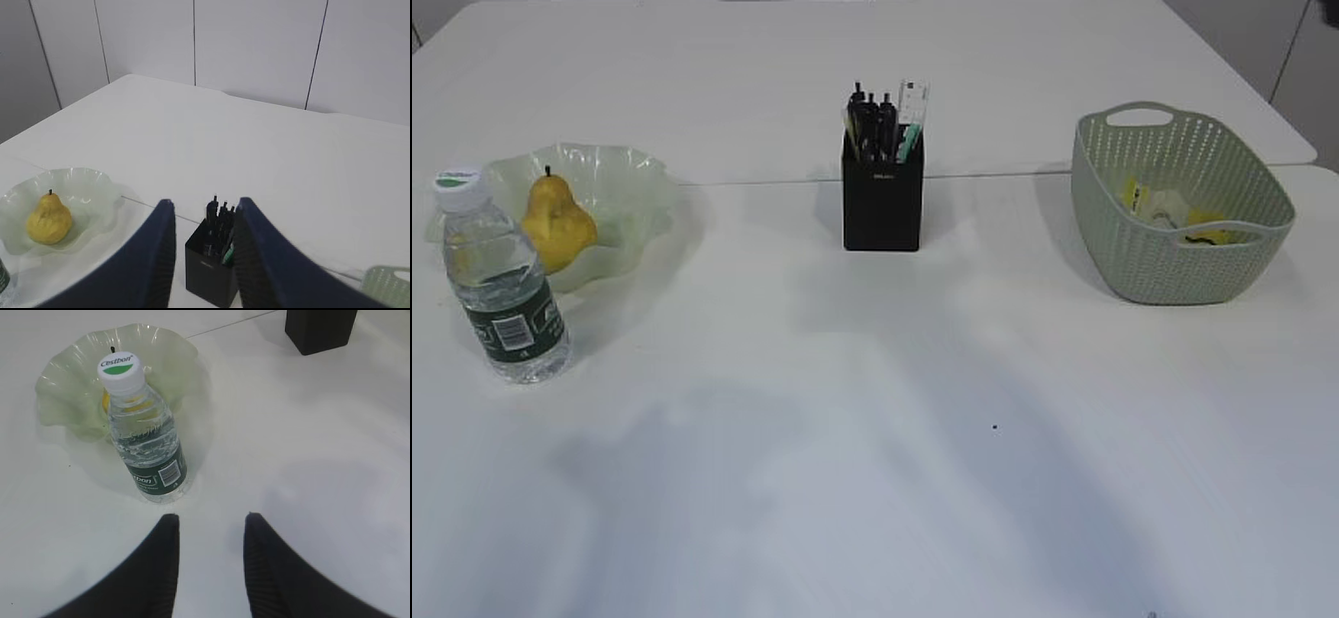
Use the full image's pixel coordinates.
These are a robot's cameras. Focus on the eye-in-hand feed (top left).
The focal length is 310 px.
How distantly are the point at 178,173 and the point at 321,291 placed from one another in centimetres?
69.0

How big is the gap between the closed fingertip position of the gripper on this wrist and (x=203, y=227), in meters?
0.379

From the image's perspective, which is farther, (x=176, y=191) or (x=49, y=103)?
(x=49, y=103)

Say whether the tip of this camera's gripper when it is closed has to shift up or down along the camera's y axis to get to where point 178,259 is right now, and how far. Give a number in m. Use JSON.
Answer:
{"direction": "down", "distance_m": 0.177}

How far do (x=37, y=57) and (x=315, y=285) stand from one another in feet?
5.323

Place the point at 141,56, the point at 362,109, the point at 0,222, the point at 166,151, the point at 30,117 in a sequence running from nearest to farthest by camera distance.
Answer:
the point at 0,222 < the point at 166,151 < the point at 362,109 < the point at 141,56 < the point at 30,117

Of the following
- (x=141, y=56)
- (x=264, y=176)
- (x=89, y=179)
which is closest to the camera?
(x=89, y=179)

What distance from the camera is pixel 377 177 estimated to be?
730 millimetres

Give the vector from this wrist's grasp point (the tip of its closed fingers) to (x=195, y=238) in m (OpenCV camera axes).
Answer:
(-0.015, 0.117, 0.345)

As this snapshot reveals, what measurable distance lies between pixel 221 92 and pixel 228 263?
76.1cm

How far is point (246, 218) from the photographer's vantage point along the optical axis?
9.9cm

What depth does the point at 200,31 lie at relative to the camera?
41.48 inches

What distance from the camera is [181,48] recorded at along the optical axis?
112.8cm

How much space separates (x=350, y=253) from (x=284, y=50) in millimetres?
622

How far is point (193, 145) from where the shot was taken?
846 mm

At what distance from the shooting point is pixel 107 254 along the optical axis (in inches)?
21.80

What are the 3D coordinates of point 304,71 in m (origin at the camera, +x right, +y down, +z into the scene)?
(0.301, -0.215, 0.965)

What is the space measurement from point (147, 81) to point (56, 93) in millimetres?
615

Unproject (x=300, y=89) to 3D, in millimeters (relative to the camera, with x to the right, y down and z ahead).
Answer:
(301, -164, 1001)

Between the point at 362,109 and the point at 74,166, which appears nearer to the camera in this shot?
the point at 74,166

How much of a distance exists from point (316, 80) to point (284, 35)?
16.7cm

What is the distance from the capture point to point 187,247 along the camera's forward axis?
0.445 meters

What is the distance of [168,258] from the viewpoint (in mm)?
98

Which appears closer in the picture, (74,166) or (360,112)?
(74,166)

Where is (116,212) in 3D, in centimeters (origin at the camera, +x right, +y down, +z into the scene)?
(-17.9, 14.0, 63.0)

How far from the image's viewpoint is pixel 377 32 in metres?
0.825

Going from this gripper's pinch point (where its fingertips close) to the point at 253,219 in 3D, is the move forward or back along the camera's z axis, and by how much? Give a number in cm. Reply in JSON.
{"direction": "back", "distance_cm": 2.3}
